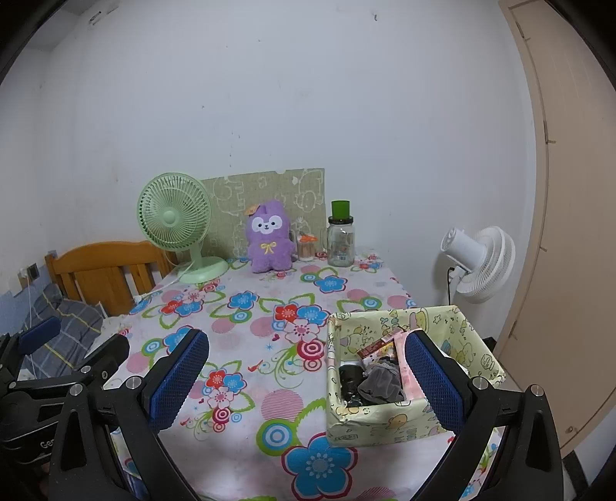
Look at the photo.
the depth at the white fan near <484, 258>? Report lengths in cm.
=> Roughly 63.9 cm
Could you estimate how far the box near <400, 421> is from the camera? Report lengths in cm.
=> Roughly 17.2 cm
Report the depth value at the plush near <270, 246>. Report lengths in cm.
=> Roughly 67.5 cm
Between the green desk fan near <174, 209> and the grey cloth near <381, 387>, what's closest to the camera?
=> The grey cloth
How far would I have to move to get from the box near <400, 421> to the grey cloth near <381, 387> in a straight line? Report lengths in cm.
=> Roughly 5.9 cm
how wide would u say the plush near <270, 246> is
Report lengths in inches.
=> Roughly 5.1 in
